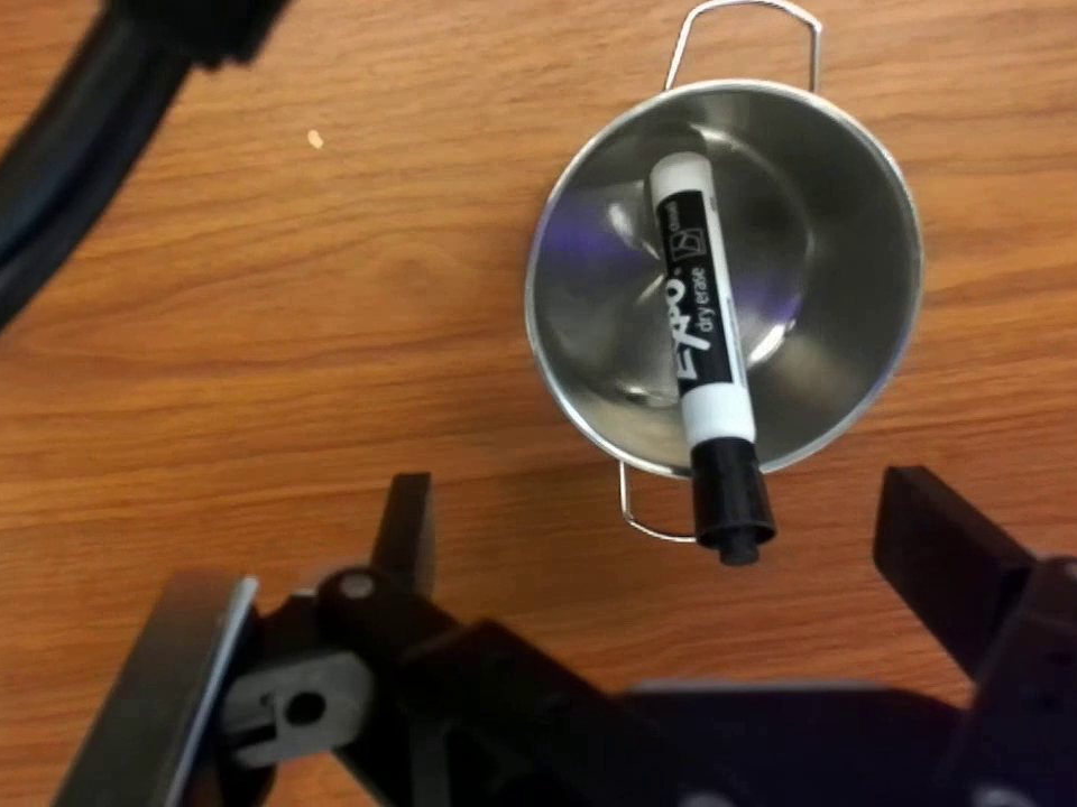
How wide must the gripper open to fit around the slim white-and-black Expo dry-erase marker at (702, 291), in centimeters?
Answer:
1.9
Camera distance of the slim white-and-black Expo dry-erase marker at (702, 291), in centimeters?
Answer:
22.7
